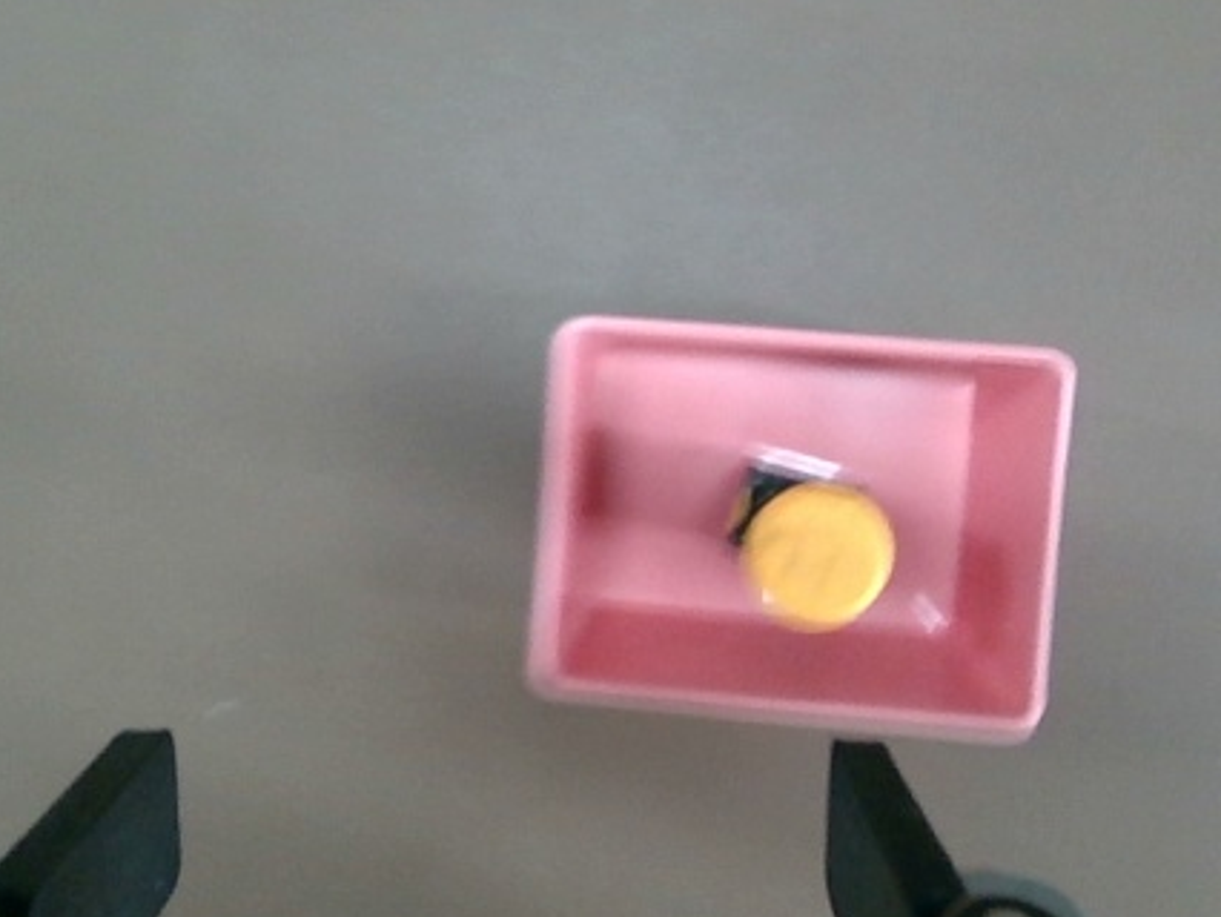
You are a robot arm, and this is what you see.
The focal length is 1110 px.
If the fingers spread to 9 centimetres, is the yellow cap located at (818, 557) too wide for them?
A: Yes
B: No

B: No

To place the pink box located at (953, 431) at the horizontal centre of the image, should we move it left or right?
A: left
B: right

A: left

